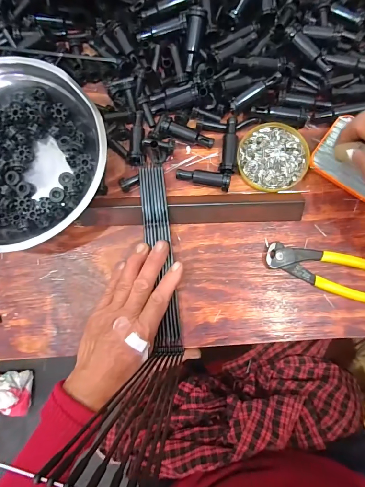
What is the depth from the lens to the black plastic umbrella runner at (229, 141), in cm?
36.5
